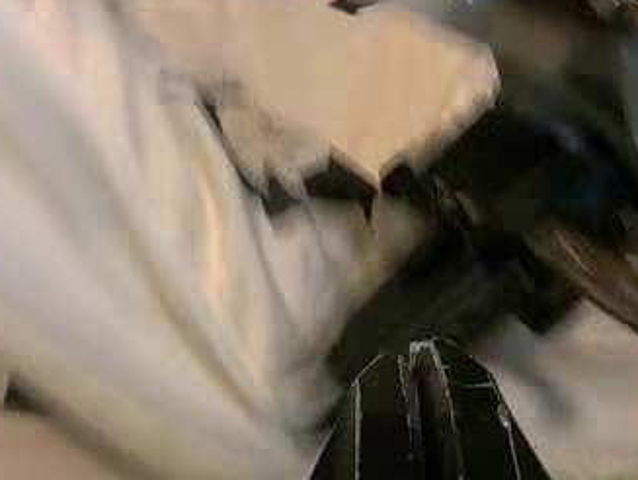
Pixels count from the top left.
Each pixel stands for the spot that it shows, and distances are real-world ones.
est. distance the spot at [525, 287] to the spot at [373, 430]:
0.14 m
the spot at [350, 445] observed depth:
0.08 m
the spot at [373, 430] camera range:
0.08 m
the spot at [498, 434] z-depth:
0.08 m
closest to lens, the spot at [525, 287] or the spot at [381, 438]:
The spot at [381, 438]
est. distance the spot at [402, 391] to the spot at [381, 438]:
0.01 m
